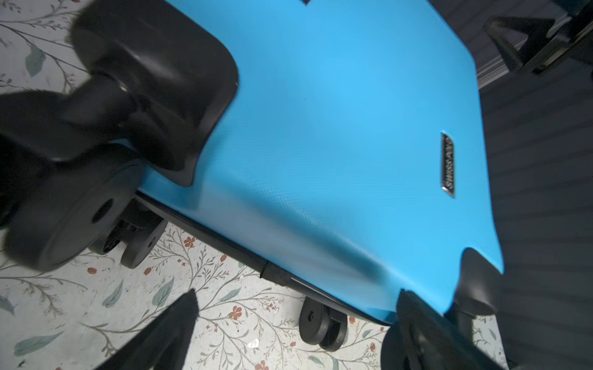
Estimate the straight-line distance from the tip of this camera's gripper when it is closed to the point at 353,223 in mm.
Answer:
48

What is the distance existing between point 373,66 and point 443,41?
14.6 cm

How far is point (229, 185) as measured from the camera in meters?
0.103

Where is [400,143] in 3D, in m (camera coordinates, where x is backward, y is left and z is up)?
(-0.144, -0.072, 0.027)

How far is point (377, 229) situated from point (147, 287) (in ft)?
0.855

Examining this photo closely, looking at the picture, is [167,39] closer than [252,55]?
Yes

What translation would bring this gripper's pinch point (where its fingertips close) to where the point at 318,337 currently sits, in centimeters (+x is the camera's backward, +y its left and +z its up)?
(-16.5, -2.8, -12.7)

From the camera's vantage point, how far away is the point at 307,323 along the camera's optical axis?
0.914 feet

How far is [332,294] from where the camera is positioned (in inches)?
6.46

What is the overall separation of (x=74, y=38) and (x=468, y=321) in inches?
10.37

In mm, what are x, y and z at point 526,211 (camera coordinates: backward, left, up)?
(-523, -580, -62)

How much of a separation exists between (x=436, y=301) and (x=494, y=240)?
83mm

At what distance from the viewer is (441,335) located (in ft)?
0.219

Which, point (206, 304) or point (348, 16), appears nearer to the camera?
point (348, 16)

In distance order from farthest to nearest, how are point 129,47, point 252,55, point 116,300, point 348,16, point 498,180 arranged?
point 498,180 → point 116,300 → point 348,16 → point 252,55 → point 129,47

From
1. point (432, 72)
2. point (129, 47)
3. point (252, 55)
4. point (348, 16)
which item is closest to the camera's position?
point (129, 47)

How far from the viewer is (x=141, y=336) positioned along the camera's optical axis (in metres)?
0.069

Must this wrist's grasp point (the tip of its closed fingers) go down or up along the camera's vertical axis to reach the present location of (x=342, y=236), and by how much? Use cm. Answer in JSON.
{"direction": "up", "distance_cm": 2.6}

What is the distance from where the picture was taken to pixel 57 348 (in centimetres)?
19.6

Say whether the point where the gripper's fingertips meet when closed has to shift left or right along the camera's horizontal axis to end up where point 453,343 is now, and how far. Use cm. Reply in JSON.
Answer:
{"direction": "right", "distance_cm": 4.8}

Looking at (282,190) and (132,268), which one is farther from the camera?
(132,268)

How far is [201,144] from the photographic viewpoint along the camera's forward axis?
0.100 m

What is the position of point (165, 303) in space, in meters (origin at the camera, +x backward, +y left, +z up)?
(-0.239, 0.152, -0.128)

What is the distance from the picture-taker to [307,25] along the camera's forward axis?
0.134 m

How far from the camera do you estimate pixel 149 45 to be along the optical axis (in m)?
0.088

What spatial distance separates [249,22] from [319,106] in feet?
0.189

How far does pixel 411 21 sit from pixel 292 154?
0.663ft
